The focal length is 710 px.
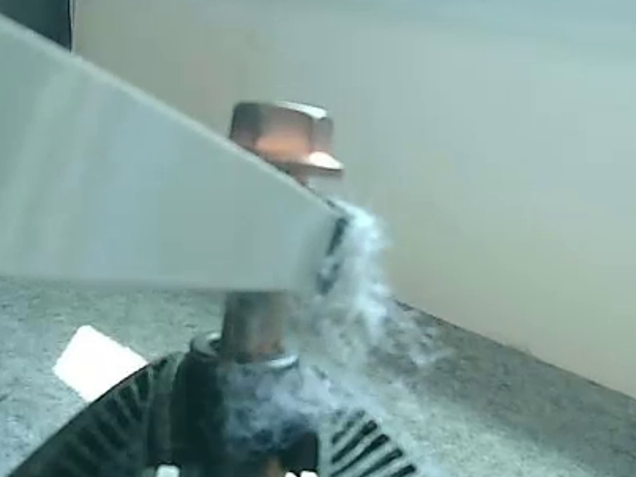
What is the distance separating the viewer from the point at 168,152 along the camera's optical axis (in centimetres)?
6.8

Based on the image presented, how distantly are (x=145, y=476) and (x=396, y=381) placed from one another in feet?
1.163

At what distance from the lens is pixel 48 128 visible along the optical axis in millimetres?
59

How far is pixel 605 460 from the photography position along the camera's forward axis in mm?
394

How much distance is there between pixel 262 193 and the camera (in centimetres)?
8.4

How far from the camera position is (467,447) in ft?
1.267

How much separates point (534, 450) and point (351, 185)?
9.73 inches

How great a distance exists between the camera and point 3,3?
67.8cm

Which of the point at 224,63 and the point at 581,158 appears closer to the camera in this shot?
the point at 581,158

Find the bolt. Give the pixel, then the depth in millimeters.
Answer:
[283,136], 103 millimeters

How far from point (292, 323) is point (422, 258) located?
432 millimetres

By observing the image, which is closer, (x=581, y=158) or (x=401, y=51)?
(x=581, y=158)

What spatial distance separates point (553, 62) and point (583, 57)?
0.018m

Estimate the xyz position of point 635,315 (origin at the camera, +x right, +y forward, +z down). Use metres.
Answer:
(0.196, 0.456, 0.048)

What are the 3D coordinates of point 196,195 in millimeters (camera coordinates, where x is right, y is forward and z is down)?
(-13, 74, -5)

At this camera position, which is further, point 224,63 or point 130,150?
point 224,63

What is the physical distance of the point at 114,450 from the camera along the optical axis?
9.7cm

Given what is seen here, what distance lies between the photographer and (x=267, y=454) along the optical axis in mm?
113
